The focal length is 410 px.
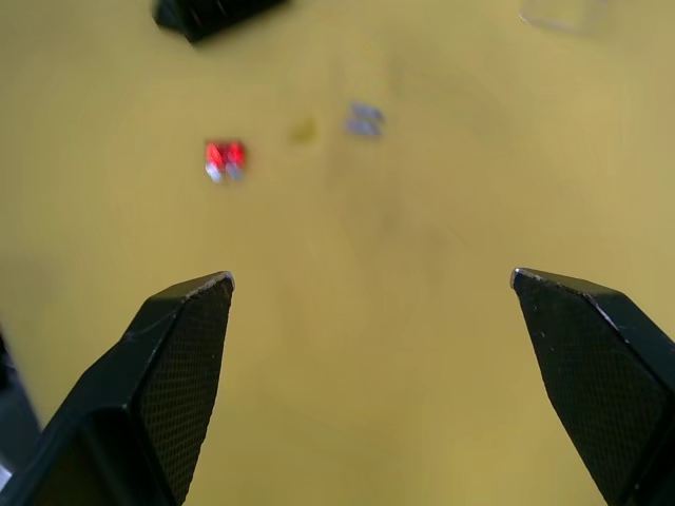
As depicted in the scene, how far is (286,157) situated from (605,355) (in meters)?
0.162

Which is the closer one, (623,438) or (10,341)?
(623,438)

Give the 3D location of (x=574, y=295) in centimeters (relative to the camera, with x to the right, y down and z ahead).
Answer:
(4.4, 0.9, 7.7)

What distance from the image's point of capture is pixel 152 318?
7.0cm

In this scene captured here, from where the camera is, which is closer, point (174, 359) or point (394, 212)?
point (174, 359)

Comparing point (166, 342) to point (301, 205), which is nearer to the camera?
point (166, 342)

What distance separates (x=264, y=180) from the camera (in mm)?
196

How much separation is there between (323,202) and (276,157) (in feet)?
0.109

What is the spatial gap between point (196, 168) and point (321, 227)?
0.223ft

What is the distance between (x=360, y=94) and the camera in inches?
8.35

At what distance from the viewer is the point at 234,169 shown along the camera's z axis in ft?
0.649

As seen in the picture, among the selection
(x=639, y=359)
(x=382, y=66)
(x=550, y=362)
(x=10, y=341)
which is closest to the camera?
(x=639, y=359)

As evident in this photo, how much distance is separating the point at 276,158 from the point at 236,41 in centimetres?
7.8

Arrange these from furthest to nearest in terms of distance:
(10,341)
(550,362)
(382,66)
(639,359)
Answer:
(382,66)
(10,341)
(550,362)
(639,359)

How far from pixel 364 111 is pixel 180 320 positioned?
0.541 ft

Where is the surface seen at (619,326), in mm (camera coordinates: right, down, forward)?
(45, 13, 67)

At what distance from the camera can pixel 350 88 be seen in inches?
8.41

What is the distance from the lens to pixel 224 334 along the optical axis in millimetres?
98

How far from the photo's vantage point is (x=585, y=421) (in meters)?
0.074

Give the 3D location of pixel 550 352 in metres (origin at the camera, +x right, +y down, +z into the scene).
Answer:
(0.045, 0.022, 0.087)

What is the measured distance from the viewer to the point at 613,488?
0.067m

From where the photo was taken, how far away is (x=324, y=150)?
0.202 m

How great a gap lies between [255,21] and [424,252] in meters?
0.161
